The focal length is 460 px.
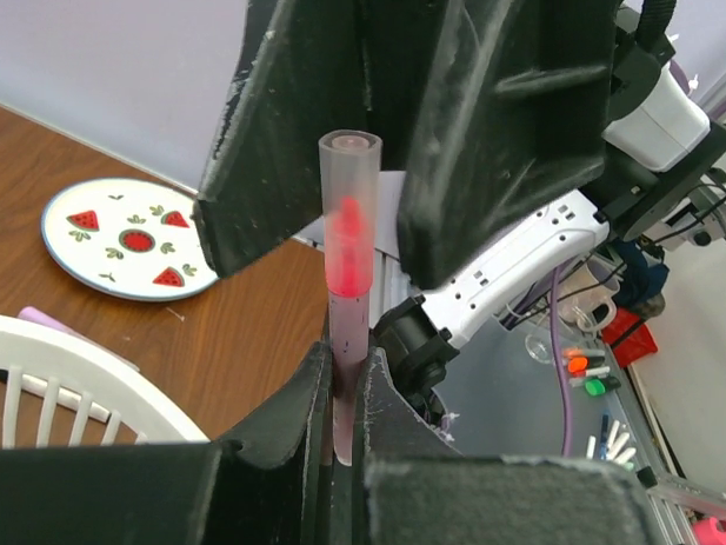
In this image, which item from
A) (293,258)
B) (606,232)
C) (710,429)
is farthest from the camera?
(710,429)

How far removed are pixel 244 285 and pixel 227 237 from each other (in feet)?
1.757

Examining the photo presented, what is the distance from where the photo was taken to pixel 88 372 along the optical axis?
27.8 centimetres

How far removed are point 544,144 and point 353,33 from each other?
55 millimetres

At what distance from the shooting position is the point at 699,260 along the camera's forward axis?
2.360 meters

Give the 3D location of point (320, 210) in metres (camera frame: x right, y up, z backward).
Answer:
(-0.010, 0.015, -0.108)

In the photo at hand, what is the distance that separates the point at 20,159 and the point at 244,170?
640 mm

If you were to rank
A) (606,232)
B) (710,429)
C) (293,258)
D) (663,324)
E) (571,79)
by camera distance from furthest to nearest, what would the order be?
(663,324) → (710,429) → (293,258) → (606,232) → (571,79)

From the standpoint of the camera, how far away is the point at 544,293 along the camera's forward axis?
2.560ft

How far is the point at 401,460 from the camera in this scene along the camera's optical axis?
0.033 metres

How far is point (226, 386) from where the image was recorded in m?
0.487

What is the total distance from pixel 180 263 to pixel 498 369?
0.498 metres

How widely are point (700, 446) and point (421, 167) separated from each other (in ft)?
8.534

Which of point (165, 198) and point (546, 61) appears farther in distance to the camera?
point (165, 198)

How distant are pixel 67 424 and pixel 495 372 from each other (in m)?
0.566

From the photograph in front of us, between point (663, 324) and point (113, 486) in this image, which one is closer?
point (113, 486)

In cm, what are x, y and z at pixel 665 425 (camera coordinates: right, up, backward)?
(148.7, -75.2, -218.6)

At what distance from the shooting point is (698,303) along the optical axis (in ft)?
7.477

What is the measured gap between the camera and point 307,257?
2.308 feet

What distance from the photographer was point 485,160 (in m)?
0.074

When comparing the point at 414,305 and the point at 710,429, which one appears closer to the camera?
the point at 414,305

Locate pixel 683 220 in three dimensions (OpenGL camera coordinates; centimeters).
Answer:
(52.7, 8.5, -73.7)

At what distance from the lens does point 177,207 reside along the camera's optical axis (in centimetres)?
62.7
